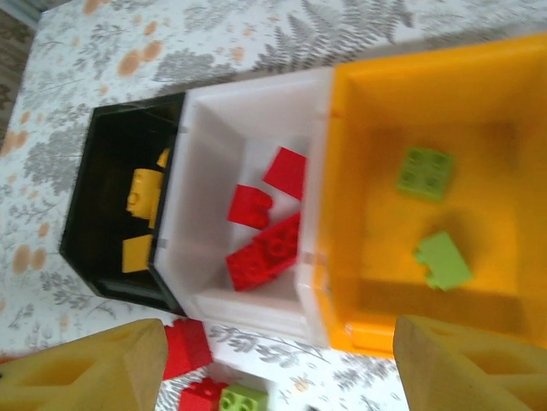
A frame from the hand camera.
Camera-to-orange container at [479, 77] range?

Roughly 19.0 cm from the viewpoint.

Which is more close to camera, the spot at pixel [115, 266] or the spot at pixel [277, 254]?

The closer one is the spot at pixel [277, 254].

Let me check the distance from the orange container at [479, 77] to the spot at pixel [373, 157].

Somewhere around 9.0 cm.

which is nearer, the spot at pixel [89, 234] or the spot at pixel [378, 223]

It's the spot at pixel [378, 223].

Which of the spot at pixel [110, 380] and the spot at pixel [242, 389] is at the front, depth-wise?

The spot at pixel [110, 380] is the nearer one.

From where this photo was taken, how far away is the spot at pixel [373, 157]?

Its depth is about 26.3 cm.

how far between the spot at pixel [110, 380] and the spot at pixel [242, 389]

Straight line: 23.0 cm.

